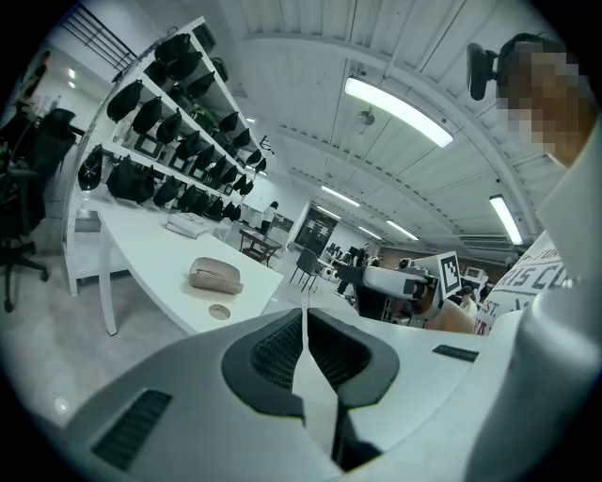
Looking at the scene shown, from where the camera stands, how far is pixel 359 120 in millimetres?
1265

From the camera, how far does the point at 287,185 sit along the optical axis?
441.2 cm

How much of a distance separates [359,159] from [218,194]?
256.1 centimetres

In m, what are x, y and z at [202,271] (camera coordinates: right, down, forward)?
(-0.315, 0.101, 0.392)

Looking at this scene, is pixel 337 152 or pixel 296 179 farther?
pixel 296 179

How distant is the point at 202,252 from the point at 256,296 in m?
0.33

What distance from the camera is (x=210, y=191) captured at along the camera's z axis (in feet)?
4.42

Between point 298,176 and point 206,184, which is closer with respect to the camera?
point 206,184

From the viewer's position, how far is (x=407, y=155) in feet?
5.66

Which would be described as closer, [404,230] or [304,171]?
[404,230]

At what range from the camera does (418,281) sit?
0.15 m

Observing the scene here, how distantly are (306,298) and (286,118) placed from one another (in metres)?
3.46

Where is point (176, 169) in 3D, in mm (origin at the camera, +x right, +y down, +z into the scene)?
(-1138, -634, 957)

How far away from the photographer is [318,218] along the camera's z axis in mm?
4558

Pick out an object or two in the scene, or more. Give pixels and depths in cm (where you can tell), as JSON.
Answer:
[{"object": "small round disc", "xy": [218, 313], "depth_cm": 32.3}, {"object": "glasses case", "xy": [214, 275]}]

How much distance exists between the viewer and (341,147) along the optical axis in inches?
95.70

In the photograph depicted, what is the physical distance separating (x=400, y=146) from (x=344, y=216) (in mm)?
2848

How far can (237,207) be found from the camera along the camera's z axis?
77.55 inches
